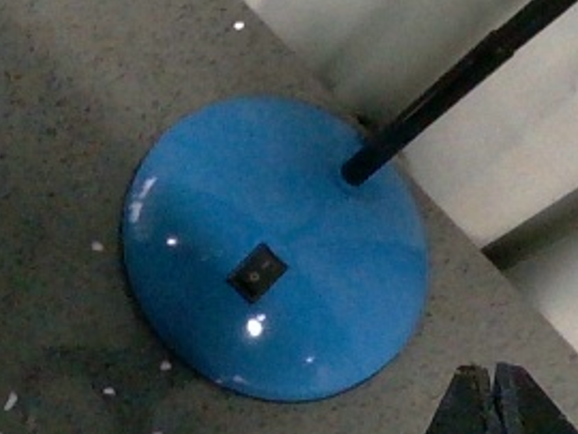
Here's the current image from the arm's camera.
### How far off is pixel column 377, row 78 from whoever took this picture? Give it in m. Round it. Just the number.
0.44

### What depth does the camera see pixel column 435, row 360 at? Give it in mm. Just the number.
393

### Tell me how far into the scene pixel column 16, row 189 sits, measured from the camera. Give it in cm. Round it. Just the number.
35

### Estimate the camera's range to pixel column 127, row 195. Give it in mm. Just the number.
366

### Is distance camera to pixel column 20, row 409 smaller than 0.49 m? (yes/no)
Yes

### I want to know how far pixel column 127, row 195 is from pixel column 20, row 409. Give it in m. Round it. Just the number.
0.10

